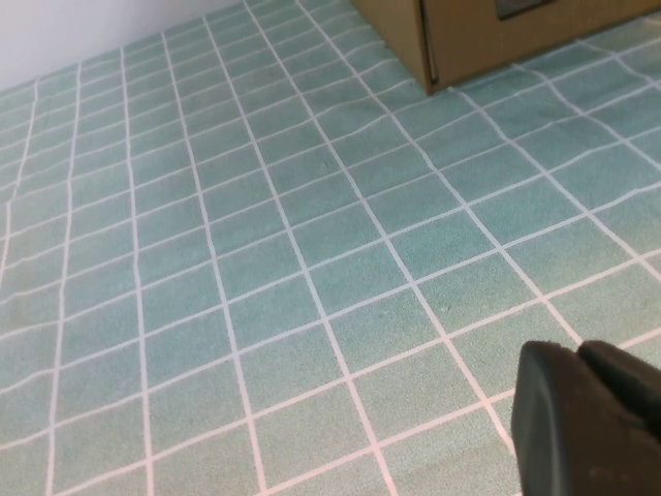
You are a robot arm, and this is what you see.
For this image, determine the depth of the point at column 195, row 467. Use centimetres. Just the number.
29.4

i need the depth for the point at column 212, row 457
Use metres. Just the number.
0.296

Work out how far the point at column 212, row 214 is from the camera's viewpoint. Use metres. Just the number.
0.451

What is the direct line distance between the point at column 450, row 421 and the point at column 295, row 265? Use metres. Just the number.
0.146

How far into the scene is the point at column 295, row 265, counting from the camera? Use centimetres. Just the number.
38.1

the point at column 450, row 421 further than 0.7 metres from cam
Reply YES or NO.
NO

